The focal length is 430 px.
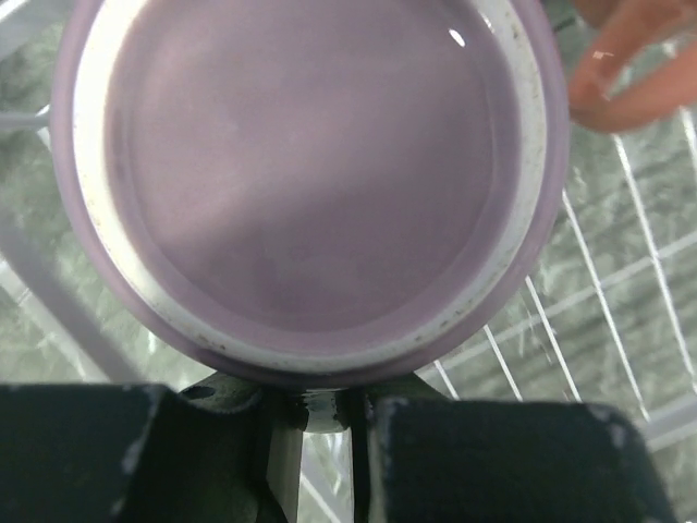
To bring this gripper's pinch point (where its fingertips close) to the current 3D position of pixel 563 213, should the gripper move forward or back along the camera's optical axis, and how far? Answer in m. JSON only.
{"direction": "forward", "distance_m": 0.074}

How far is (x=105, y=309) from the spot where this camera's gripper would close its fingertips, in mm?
151

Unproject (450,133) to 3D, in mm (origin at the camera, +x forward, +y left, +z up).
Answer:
(80, -19, 24)

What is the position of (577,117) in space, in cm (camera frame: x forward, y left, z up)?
(12.3, -6.7, 4.3)

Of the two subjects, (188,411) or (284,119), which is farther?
(284,119)

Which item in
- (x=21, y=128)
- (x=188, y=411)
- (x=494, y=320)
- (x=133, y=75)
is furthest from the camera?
(x=494, y=320)

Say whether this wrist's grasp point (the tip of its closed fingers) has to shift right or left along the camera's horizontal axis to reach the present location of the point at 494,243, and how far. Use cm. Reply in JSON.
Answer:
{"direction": "right", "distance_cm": 3.4}

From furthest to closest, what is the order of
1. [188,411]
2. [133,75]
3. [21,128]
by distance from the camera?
1. [21,128]
2. [133,75]
3. [188,411]

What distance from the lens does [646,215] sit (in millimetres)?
226

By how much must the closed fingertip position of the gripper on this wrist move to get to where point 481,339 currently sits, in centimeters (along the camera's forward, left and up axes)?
(9.8, -8.4, -2.6)

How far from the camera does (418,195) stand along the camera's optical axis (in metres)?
0.08

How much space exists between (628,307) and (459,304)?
21.7cm

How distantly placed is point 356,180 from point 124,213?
4.4 cm

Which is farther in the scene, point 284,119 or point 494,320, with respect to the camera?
point 494,320

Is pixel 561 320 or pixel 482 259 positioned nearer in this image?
pixel 482 259

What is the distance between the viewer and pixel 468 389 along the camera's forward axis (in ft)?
0.85

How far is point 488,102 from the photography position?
3.11 inches

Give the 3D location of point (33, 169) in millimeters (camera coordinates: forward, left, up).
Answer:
(205, 153, 46)

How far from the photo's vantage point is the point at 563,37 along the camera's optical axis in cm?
19.5

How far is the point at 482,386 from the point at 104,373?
0.22 m

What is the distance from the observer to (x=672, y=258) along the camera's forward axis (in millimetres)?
235

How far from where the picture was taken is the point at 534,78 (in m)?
0.08

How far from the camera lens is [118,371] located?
9.62 inches

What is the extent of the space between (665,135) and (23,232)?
32.9cm

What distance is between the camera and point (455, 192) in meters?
0.08
